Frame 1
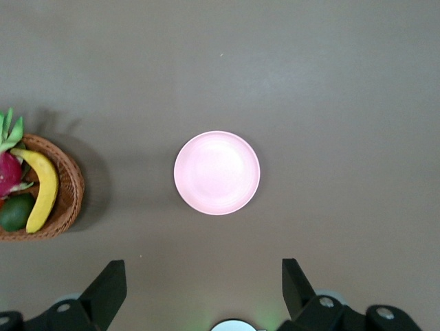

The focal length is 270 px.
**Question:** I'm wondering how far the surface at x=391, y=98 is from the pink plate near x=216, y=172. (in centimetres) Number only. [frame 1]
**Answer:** 43.4

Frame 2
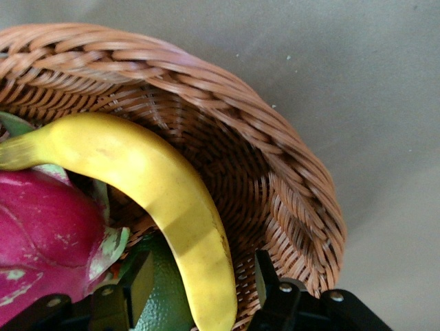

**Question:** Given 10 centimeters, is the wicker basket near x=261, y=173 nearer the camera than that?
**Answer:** no

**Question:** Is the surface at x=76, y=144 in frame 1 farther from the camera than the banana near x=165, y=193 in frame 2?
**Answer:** yes

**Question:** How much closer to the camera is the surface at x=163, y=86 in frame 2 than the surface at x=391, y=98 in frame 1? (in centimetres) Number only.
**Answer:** 49.9

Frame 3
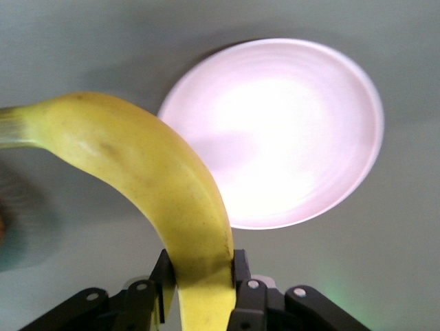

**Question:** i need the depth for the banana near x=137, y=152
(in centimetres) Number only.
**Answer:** 11.5

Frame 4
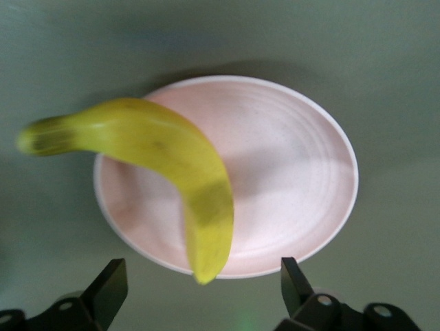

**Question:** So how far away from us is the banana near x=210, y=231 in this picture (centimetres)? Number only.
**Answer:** 20.3

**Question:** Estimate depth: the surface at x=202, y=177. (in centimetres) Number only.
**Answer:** 17.5

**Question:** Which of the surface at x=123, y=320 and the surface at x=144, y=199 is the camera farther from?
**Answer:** surface at x=123, y=320

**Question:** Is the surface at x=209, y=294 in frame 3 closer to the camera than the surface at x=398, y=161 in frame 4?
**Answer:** yes

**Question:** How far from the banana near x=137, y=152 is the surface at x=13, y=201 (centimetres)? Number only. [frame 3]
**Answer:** 29.7

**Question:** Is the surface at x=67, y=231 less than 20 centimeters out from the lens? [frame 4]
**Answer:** no

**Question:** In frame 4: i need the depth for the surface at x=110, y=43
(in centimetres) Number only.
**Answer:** 17.1

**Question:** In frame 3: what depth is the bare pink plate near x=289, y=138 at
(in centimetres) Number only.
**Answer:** 25.3

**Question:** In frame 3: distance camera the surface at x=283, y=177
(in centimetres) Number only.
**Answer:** 28.0

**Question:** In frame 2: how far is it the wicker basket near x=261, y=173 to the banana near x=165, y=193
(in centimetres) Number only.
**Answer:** 6.8

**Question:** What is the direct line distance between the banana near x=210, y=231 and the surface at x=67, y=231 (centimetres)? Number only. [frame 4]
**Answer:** 17.1

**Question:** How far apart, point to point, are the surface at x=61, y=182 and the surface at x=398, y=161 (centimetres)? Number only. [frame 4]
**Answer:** 29.1

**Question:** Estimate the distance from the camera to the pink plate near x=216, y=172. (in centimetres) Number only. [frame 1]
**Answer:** 63.2

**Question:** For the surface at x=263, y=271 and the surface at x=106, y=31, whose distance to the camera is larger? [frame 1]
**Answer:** surface at x=263, y=271

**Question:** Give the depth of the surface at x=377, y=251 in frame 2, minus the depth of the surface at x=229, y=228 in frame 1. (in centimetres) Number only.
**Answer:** -45.2

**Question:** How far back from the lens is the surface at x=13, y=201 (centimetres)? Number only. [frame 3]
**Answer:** 31.6

